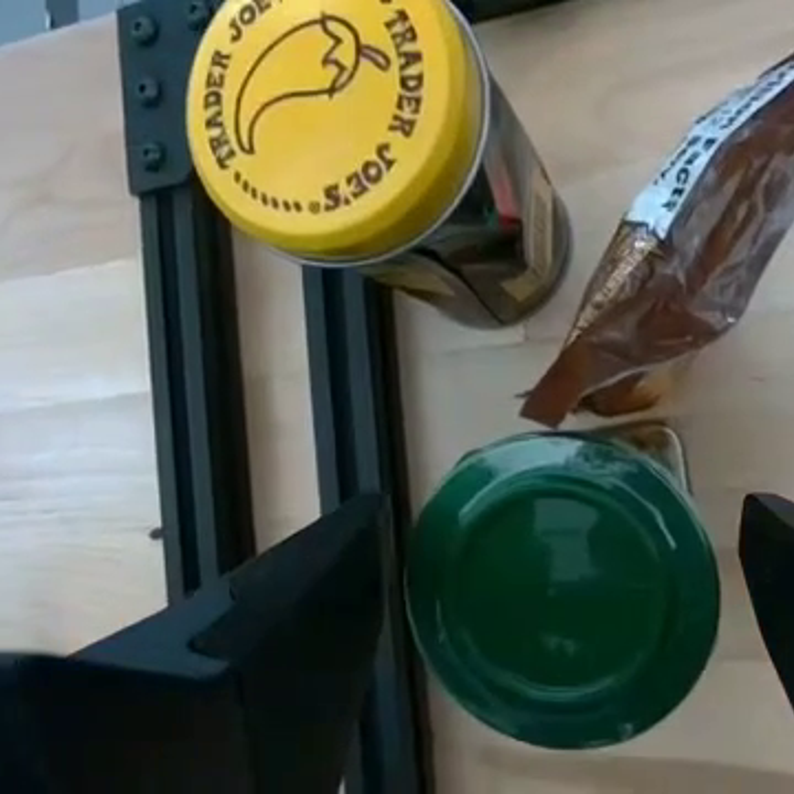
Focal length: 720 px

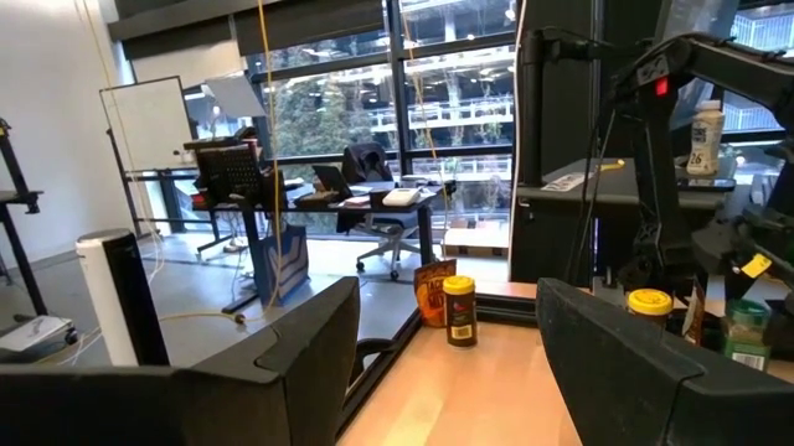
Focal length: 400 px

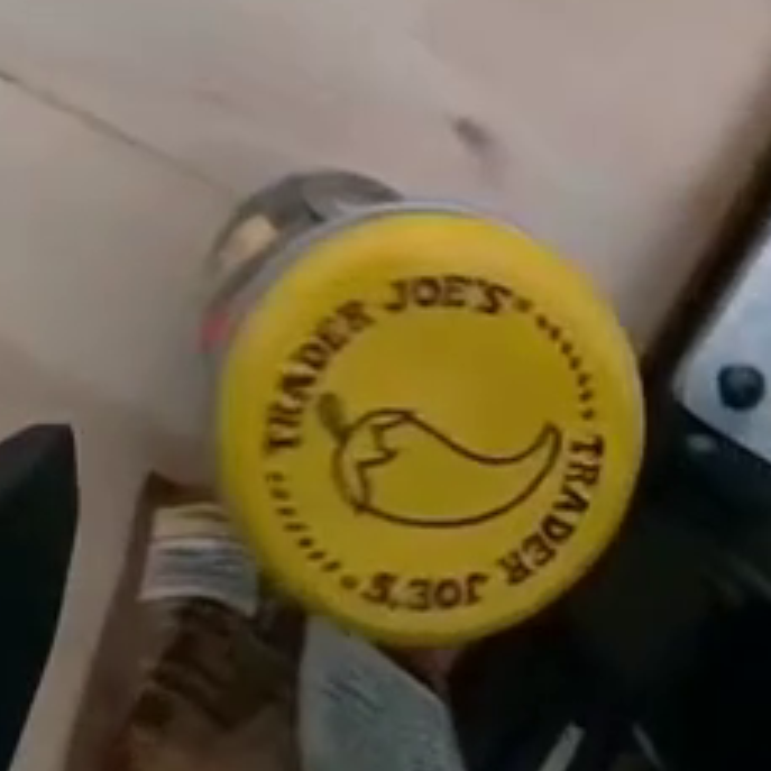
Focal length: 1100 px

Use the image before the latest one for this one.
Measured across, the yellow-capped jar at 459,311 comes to 0.05 m.
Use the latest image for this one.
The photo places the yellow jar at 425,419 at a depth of 0.12 m.
